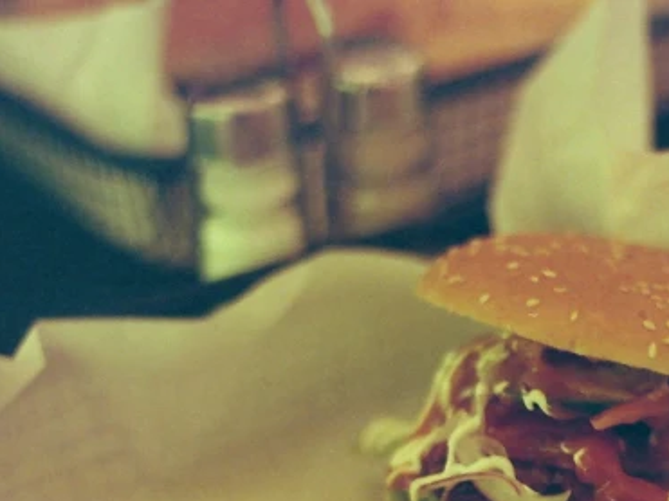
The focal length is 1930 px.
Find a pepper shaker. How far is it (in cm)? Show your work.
Pixel: (379, 139)
Endpoints: (375, 40), (381, 231)
Size in pixels = sqrt((381 - 375)^2 + (231 - 40)^2) = 191 px
Physical size: about 6.8 cm
Depth = focal length * physical size / size in pixels = 1930 * 6.8 / 191 = 68.7 cm
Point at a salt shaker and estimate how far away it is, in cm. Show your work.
Pixel: (246, 181)
Endpoints: (246, 87), (246, 271)
Size in pixels = 271 - 87 = 184 px
Physical size: about 6.3 cm
Depth = focal length * physical size / size in pixels = 1930 * 6.3 / 184 = 66.1 cm
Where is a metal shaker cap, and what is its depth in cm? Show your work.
Pixel: (242, 125)
Endpoints: (192, 137), (289, 114)
Size in pixels = sqrt((289 - 192)^2 + (137 - 114)^2) = 100 px
Physical size: about 3.4 cm
Depth = focal length * physical size / size in pixels = 1930 * 3.4 / 100 = 65.6 cm
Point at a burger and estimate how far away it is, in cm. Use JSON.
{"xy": [586, 449], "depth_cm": 59.2}
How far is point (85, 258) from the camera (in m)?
0.707
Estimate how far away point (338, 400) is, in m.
0.685
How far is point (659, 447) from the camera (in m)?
0.603
